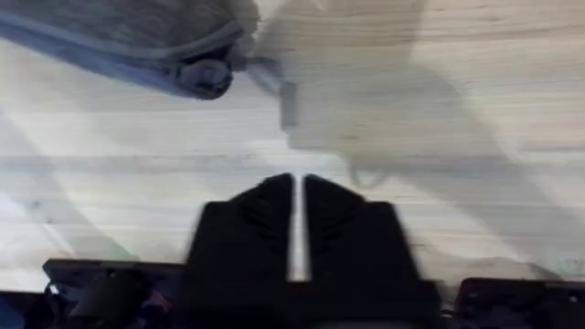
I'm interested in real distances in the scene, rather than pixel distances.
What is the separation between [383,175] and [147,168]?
0.223m

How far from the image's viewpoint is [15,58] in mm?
275

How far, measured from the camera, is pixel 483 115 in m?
0.258

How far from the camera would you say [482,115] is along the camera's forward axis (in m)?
0.258

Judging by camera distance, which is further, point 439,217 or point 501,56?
point 439,217

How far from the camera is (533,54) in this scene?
0.230 meters

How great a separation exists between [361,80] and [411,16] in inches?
2.14

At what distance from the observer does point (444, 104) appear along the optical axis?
257 mm

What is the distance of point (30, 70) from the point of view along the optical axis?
0.919 feet

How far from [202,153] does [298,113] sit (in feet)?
0.323

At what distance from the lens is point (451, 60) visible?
0.783 ft

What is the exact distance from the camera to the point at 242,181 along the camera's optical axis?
1.047 ft

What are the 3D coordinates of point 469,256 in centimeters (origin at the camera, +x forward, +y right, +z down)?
(33.8, 17.5, 9.8)

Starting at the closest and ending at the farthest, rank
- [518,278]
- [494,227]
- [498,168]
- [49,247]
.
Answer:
[498,168] → [494,227] → [518,278] → [49,247]

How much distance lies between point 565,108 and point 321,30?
190mm

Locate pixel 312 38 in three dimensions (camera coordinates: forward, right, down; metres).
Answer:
(0.241, 0.012, -0.087)

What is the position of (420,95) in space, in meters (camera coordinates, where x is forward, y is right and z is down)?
(0.255, 0.094, -0.049)

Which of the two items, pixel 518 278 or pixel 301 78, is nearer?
pixel 301 78

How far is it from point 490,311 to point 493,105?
227 millimetres

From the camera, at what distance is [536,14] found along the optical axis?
0.217m

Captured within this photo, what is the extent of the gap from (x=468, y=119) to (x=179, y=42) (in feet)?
0.707

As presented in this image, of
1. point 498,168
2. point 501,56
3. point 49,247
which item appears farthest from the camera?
point 49,247

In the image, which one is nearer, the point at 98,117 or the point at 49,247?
the point at 98,117
